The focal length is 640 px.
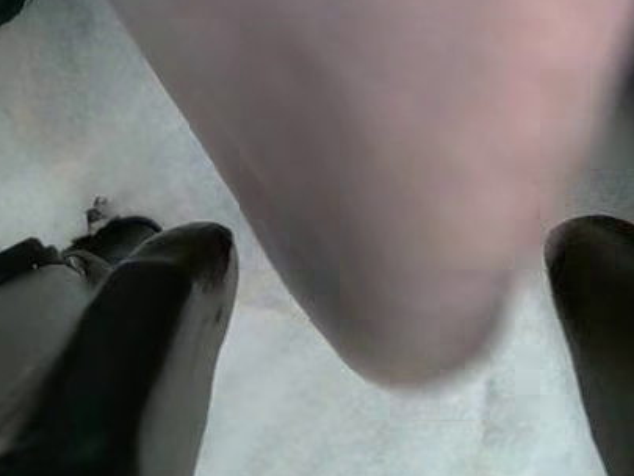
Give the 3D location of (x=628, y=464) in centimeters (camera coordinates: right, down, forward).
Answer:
(3.7, 2.7, 7.6)

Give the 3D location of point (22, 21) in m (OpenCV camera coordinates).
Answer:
(-0.277, -0.204, 0.584)

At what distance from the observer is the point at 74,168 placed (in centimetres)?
60.5

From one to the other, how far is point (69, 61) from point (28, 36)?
0.142 feet

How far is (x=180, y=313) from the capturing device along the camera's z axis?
0.07 metres

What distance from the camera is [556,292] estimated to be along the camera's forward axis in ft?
0.32

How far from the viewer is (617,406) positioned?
78mm

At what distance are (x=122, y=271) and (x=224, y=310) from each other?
2.0 cm

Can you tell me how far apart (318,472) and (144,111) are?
0.41 meters

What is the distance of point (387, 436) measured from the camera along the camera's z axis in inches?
26.86

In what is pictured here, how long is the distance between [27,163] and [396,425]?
17.92 inches

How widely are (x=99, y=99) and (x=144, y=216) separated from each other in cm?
12.0

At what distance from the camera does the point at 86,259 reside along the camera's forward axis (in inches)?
14.36

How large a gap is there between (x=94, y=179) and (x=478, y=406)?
461 millimetres

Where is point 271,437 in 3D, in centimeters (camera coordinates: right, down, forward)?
(-4.6, 20.3, 66.8)

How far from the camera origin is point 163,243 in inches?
3.43

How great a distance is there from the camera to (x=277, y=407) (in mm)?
664

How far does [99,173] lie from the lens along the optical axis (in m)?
0.61
